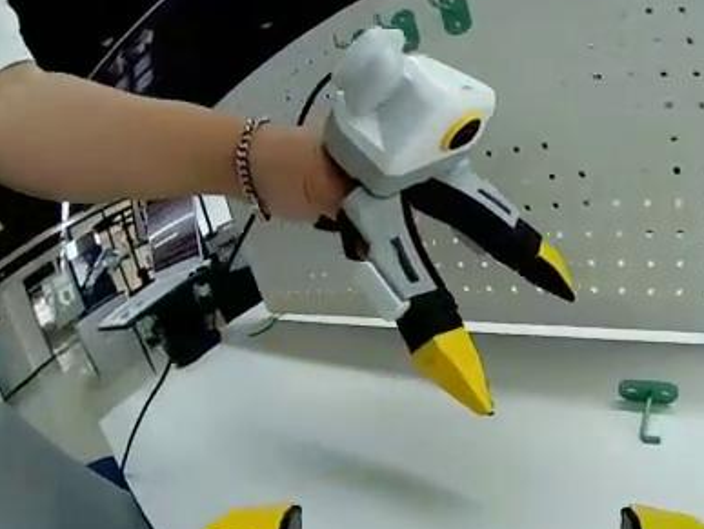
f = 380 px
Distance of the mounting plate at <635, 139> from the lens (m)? 0.220 m
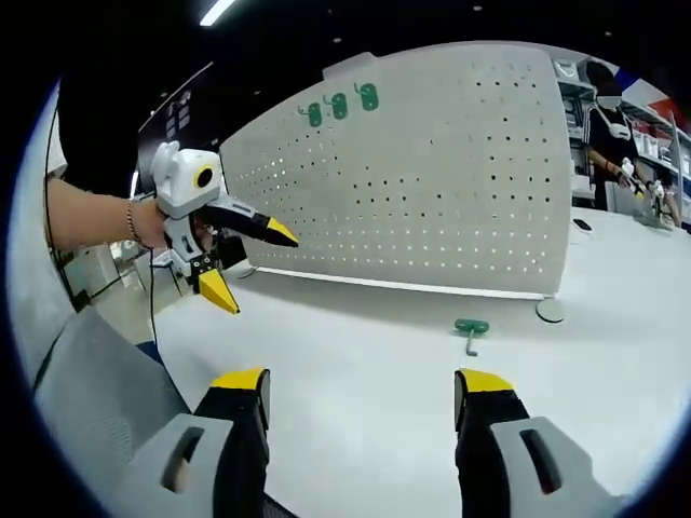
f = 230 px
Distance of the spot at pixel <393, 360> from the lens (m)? 0.246 m
